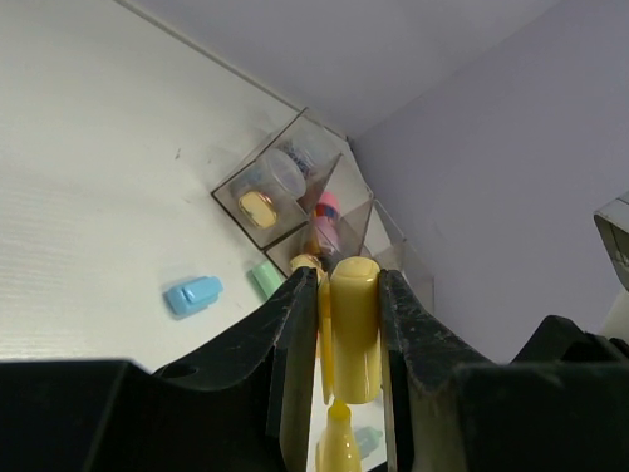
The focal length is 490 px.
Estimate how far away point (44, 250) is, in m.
0.30
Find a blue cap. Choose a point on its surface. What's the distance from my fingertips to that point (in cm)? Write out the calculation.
Where the fingertips would meet: pixel (348, 277), depth ≈ 14.9 cm
Blue cap: pixel (190, 298), depth ≈ 36.3 cm
Ahead = object depth - fingertip depth = 36.3 - 14.9 = 21.4 cm
Right of the fingertips ≈ -12.6 cm
Down from the fingertips ≈ 3.9 cm
Distance = √(ahead² + right² + down²) = √(21.4² + (-12.6)² + 3.9²) = 25.1 cm
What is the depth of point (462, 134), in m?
0.88
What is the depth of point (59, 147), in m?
0.35
